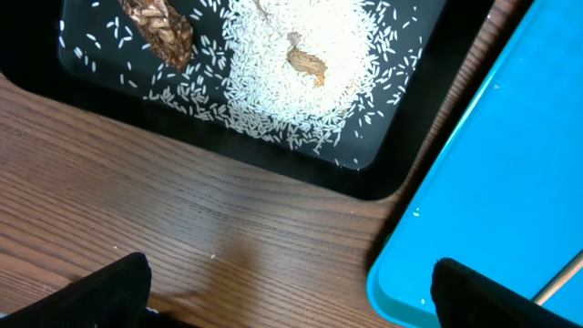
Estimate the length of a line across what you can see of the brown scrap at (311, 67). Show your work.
True span ≈ 3.1 cm
Edges: (290, 50), (324, 78)
Apparent span = √((324 - 290)² + (78 - 50)²) = 44 px
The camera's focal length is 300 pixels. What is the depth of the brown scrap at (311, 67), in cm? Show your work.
Distance = focal length × true span / apparent span = 300 × 3.1 / 44 = 21.1 cm
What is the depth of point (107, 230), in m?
0.254
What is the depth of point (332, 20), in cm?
20.4
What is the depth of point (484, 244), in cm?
26.9
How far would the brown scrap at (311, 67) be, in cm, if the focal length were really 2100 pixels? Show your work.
Distance = focal length × true span / apparent span = 2100 × 3.1 / 44 = 148.0 cm
